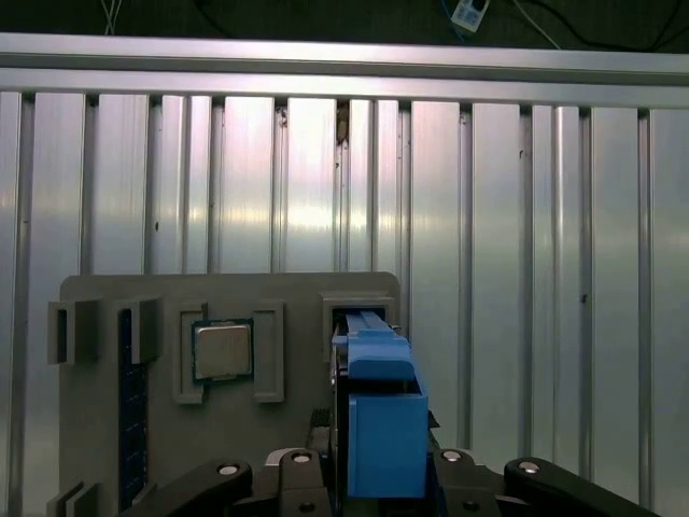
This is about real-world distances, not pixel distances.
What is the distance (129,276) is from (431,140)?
0.21m

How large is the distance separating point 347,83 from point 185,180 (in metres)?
0.12

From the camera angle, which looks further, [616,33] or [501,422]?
[616,33]

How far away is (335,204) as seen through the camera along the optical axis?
0.905 ft

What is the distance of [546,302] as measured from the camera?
0.911 ft

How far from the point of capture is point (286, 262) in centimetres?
27.1

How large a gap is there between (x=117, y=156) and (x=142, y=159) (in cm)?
1.6

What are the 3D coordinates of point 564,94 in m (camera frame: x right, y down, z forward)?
(0.147, -0.112, 0.279)

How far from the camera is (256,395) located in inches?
9.85

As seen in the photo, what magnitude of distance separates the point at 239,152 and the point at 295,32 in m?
1.00

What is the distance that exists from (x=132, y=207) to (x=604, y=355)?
32.0 cm

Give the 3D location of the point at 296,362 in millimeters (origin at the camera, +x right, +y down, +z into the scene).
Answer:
(-28, 60, 260)

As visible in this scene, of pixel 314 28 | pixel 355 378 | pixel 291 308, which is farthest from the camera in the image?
pixel 314 28

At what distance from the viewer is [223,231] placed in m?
0.27

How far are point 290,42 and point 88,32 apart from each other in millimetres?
1142

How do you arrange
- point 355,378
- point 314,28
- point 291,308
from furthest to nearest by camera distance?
point 314,28, point 291,308, point 355,378

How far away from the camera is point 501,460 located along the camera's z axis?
0.27m

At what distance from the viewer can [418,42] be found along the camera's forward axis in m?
1.13

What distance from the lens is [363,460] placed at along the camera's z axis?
11.1 centimetres

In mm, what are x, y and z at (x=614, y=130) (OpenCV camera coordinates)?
(181, -88, 282)

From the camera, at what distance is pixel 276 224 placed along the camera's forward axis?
274 mm

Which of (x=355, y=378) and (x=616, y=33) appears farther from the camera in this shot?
(x=616, y=33)

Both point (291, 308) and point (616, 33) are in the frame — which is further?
point (616, 33)
